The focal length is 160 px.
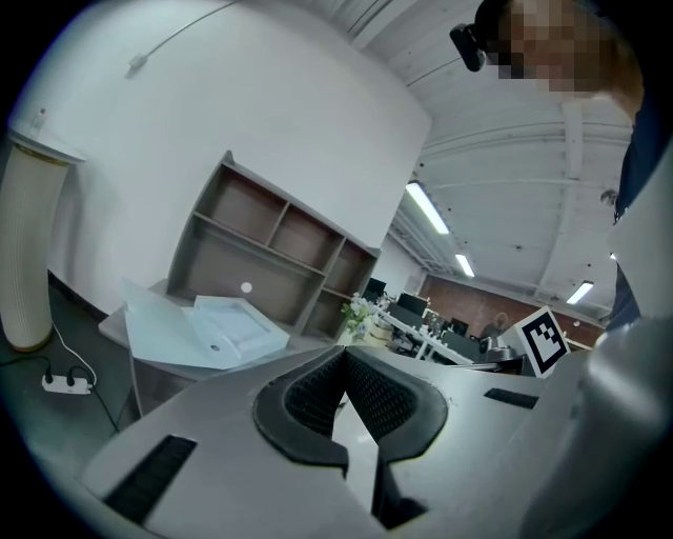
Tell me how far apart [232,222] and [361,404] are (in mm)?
778

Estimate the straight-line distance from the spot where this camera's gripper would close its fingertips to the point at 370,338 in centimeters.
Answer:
333.7

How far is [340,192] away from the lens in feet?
2.756

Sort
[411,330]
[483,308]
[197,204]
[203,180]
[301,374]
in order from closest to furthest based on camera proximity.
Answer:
[301,374], [197,204], [203,180], [411,330], [483,308]

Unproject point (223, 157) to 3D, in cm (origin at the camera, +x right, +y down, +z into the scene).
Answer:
(-42.9, -41.4, 43.6)

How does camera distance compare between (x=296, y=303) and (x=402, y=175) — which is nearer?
(x=296, y=303)

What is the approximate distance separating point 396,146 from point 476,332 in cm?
517.7

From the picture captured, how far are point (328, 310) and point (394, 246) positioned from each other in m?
3.766

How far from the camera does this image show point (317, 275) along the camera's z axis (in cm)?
82.2

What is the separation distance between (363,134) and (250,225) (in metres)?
0.876

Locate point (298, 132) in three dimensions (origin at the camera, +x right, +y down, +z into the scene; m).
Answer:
(-0.214, -0.709, 0.655)

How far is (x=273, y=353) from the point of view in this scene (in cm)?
52.4

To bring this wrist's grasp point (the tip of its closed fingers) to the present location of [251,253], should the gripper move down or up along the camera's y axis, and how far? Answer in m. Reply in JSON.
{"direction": "up", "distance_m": 0.129}

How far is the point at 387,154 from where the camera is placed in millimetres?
936

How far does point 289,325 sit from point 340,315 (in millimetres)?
309

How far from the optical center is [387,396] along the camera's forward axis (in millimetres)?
66

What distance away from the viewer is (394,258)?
4.330 m

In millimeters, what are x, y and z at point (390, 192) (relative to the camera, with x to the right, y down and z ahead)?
(353, -536, 1010)

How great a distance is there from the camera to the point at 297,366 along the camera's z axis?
78 millimetres

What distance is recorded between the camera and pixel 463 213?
2.246 m

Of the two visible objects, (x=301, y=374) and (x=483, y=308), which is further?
(x=483, y=308)

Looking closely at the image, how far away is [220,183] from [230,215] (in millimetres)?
146

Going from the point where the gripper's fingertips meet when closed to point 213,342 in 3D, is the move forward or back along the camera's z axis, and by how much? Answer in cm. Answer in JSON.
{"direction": "forward", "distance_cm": 28.4}

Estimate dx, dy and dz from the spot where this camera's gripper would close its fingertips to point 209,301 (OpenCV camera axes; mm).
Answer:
(-523, 75, 412)

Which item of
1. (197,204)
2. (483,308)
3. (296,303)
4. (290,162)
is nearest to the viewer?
(197,204)

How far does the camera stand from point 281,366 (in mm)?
78

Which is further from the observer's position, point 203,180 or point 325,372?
point 203,180
